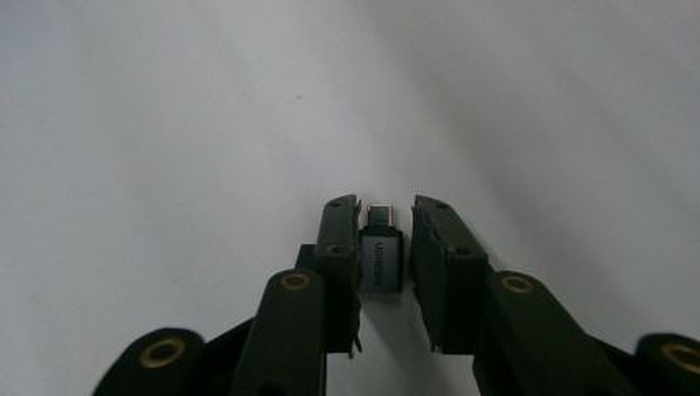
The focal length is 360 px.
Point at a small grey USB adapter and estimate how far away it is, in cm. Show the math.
Pixel: (380, 235)
Endpoints: (380, 205), (380, 291)
Apparent size = 291 - 205 = 86 px
Actual size ~ 2.3 cm
Distance from the camera = focal length * actual size / apparent size = 360 * 2.3 / 86 = 9.6 cm
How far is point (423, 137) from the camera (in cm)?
12.3
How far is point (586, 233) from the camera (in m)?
0.110
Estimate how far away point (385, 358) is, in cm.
10.6
